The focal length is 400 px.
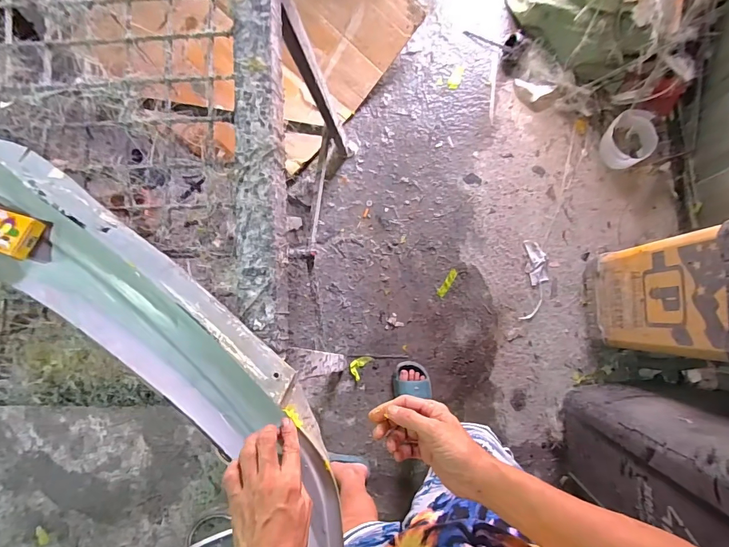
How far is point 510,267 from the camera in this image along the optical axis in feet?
4.21

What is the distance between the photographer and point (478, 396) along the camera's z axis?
4.099 ft

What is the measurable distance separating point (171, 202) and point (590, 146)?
1.32 meters

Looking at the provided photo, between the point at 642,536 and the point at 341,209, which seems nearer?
the point at 642,536

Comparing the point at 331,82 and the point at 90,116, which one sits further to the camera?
the point at 331,82

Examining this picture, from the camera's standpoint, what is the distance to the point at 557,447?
3.925 feet

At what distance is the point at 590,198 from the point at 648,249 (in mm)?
374

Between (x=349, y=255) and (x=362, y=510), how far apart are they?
0.74 metres

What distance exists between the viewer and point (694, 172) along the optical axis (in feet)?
4.07

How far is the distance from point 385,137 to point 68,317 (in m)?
1.08

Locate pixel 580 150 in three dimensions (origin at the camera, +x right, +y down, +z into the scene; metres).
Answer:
(0.735, -0.413, 1.309)

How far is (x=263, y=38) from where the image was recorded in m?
0.53

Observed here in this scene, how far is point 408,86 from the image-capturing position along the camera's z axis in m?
1.37

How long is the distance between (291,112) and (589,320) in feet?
3.88

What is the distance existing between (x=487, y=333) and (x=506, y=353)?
91mm

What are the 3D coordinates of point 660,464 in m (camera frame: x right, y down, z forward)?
(0.592, 0.381, 0.708)

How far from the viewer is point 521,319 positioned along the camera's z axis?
1259 millimetres

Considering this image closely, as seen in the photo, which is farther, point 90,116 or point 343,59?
point 343,59

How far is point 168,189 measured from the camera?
0.54 meters

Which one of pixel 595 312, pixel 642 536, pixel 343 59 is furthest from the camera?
pixel 343 59

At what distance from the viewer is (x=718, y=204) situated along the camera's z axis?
1.17 m

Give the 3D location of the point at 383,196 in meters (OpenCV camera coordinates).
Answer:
(0.071, -0.249, 1.338)

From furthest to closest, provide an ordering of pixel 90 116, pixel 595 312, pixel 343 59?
pixel 343 59, pixel 595 312, pixel 90 116
